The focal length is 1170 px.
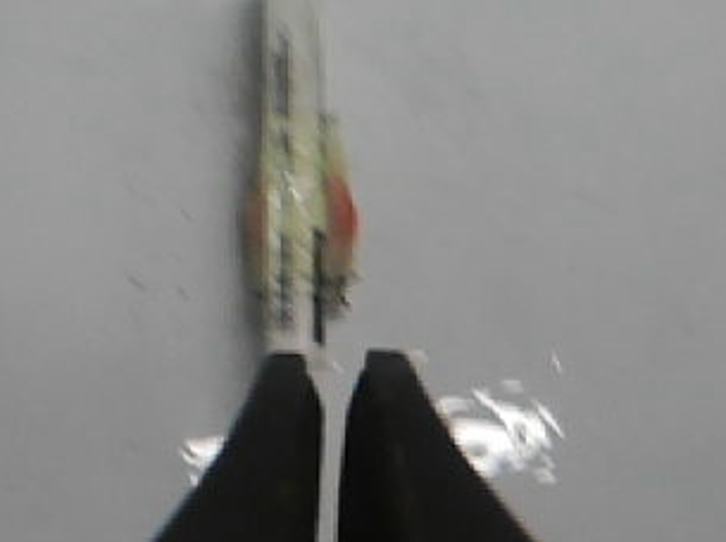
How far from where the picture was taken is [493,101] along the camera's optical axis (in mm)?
334

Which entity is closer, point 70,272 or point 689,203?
point 70,272

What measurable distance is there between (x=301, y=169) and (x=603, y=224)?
0.315 ft

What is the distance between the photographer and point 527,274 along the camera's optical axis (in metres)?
0.332

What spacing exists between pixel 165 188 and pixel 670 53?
0.508 feet

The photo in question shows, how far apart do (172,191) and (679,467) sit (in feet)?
0.520

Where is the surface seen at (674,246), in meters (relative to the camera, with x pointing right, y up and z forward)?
(0.089, 0.008, 0.342)

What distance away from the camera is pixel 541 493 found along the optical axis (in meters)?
0.328

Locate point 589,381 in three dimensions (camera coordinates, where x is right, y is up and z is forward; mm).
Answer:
(62, -30, 333)

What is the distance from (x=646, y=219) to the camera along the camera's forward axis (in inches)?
13.43

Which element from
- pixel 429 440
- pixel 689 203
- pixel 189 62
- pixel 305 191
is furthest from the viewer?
pixel 689 203

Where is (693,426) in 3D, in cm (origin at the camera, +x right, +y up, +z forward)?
(9.2, -4.2, 33.9)

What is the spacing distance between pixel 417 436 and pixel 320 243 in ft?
0.647

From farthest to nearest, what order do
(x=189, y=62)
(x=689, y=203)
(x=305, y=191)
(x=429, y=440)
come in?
(x=689, y=203) > (x=189, y=62) > (x=305, y=191) > (x=429, y=440)

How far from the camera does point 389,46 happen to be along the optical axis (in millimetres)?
329

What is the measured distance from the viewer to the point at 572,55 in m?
0.341

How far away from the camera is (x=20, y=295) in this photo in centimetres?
30.4

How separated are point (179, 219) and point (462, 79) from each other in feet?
0.295

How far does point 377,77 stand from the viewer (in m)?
0.327

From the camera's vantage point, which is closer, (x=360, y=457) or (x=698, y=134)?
(x=360, y=457)

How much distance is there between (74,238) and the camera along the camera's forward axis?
308mm

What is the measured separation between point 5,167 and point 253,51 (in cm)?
7.3

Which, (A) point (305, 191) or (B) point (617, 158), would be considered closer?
(A) point (305, 191)
